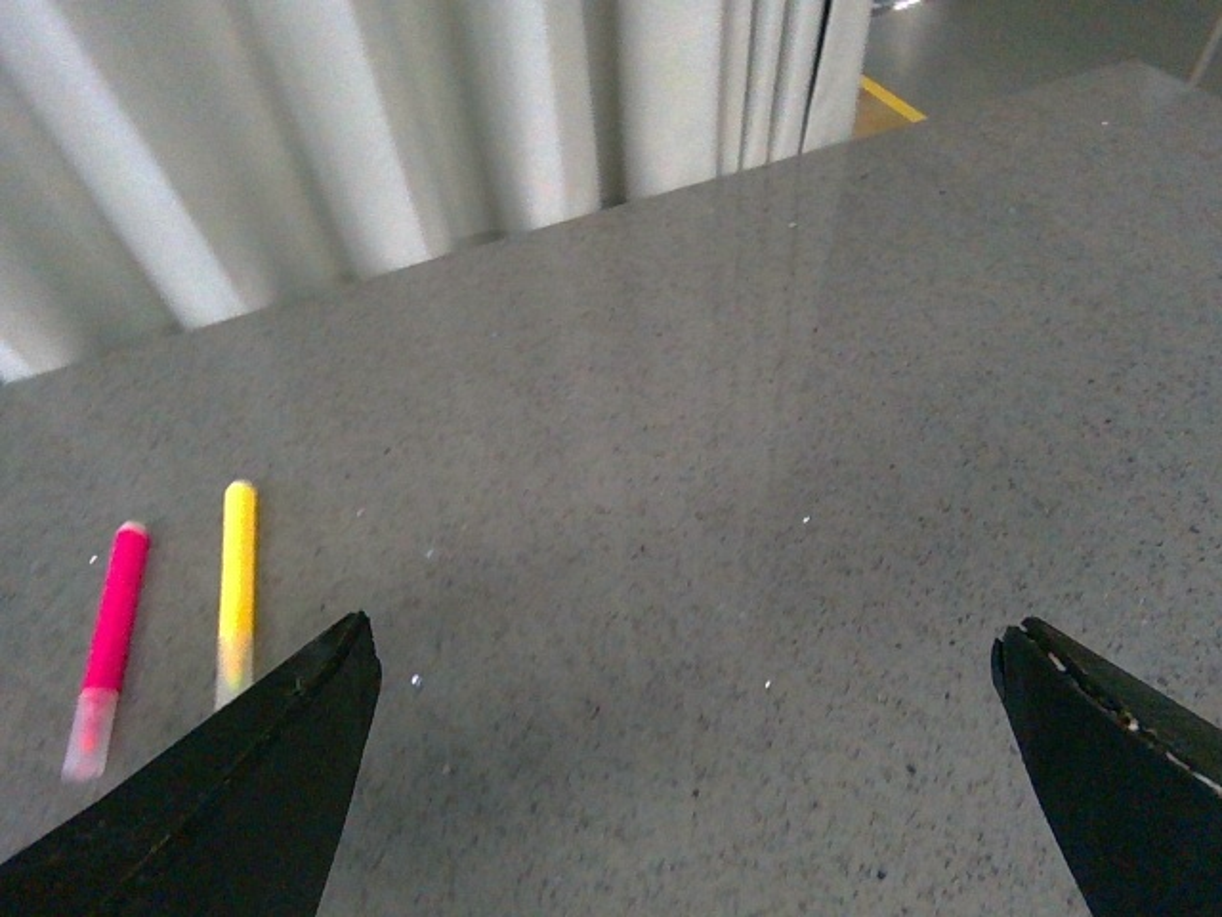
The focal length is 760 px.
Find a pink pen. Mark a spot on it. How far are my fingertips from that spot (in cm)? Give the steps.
Where the fingertips would meet: pixel (671, 638), depth: about 10.0 cm
Pink pen: pixel (121, 593), depth: about 37.7 cm
Forward = object depth - fingertip depth = 37.7 - 10.0 = 27.7 cm
Right of the fingertips: about -25.4 cm
Down from the fingertips: about 4.0 cm
Straight-line distance = sqrt(forward^2 + right^2 + down^2) = sqrt(27.7^2 + (-25.4)^2 + 4.0^2) = 37.8 cm
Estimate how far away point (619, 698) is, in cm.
33.3
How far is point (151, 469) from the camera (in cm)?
44.9
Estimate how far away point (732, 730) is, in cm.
31.9
